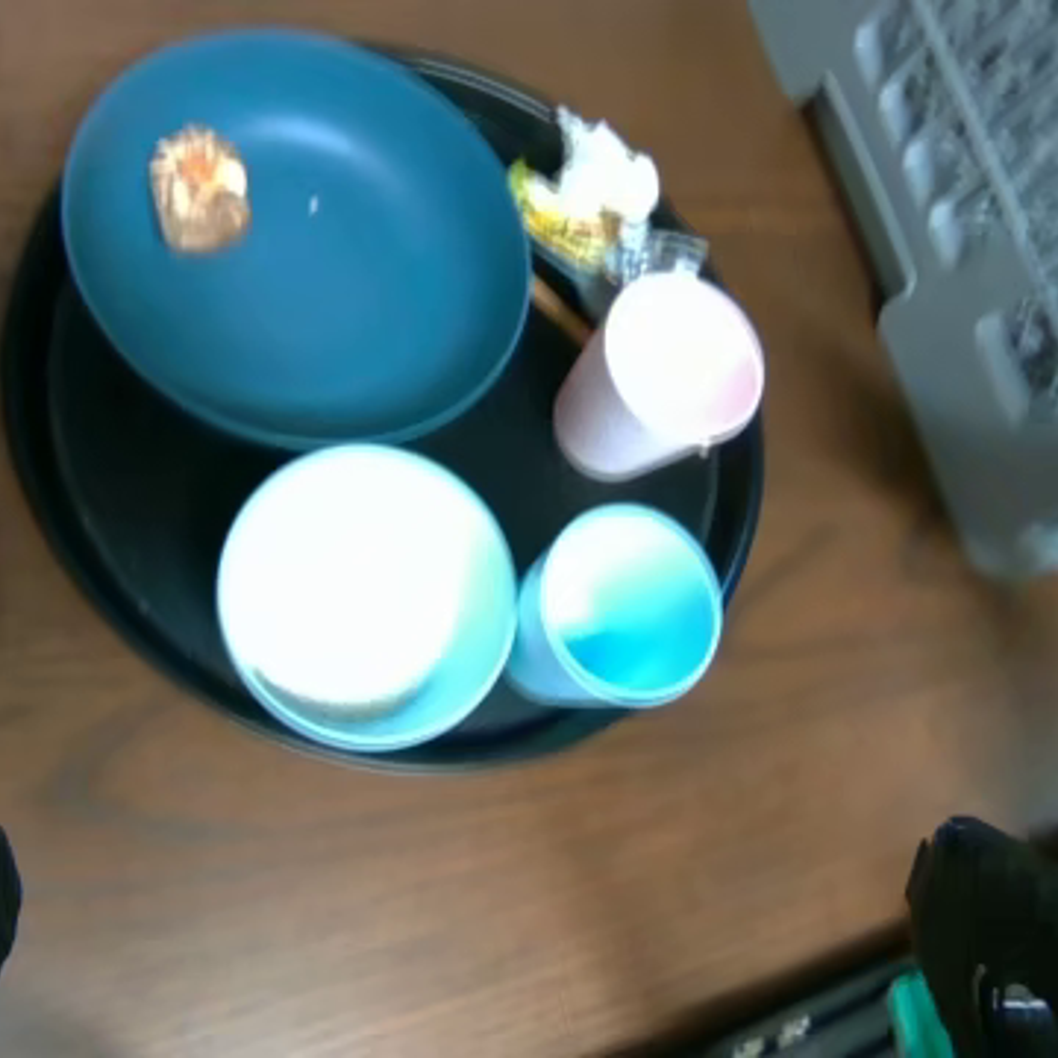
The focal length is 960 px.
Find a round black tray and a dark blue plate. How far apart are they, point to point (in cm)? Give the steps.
Round black tray: at (142, 480), depth ≈ 40.2 cm
Dark blue plate: at (324, 336), depth ≈ 44.6 cm
Difference across the image ≈ 9.9 cm
Depth difference = 44.6 - 40.2 = 4.4 cm
Straight-line distance = sqrt(difference across the image^2 + depth difference^2) = sqrt(9.9^2 + 4.4^2) = 10.8 cm
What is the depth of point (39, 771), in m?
0.36
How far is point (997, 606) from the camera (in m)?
0.54
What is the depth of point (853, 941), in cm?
45.6
